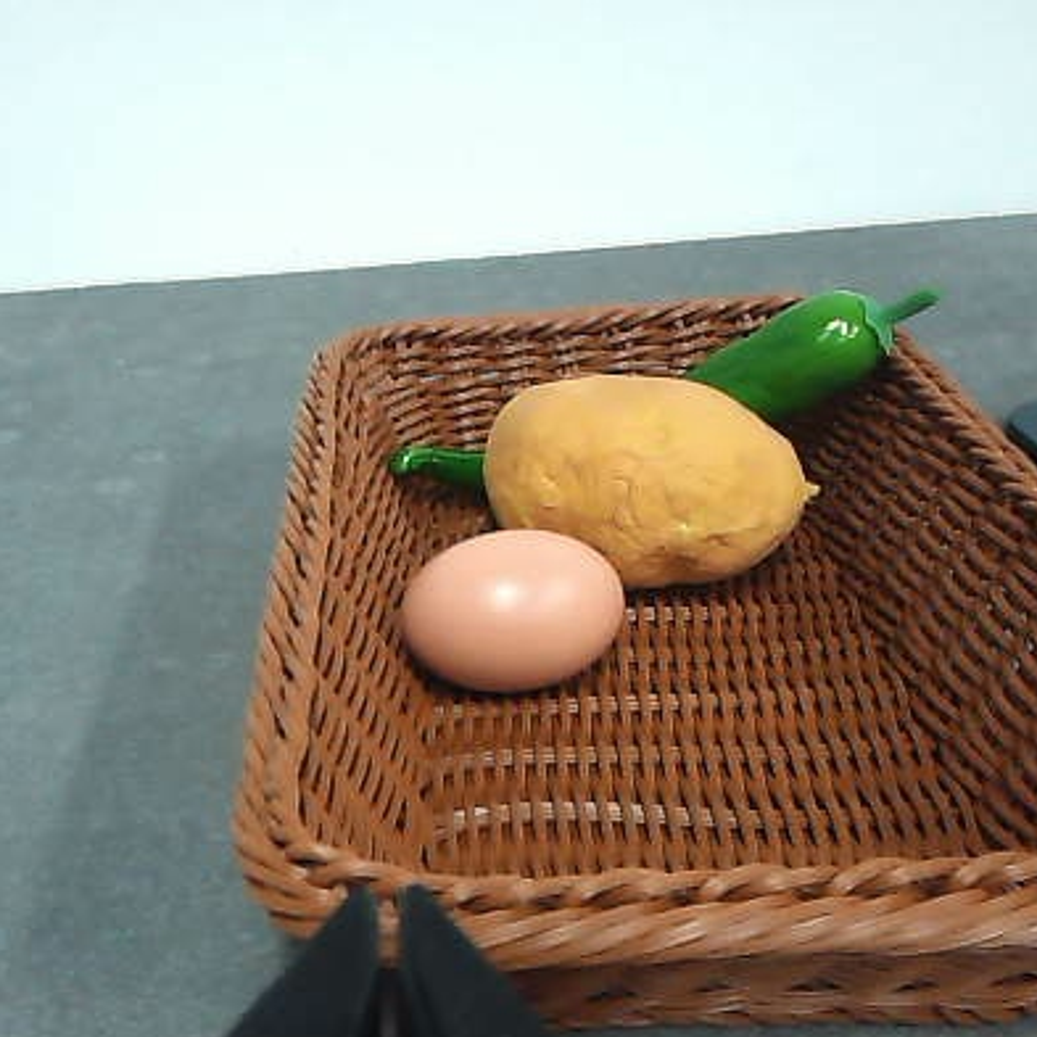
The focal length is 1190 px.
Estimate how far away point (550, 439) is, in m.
0.342
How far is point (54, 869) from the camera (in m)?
0.296
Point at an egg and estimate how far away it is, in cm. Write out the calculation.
Pixel: (515, 605)
Opposite edges: (399, 612), (624, 612)
Size in pixels = 624 - 399 = 225 px
Physical size ≈ 5.9 cm
Depth = focal length · physical size / size in pixels = 1190 · 5.9 / 225 = 31.2 cm
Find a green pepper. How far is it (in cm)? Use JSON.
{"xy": [806, 346], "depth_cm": 37.3}
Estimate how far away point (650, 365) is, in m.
0.426
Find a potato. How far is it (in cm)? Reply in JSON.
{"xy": [645, 473], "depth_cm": 32.9}
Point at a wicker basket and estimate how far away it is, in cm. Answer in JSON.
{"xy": [317, 792], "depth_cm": 23.6}
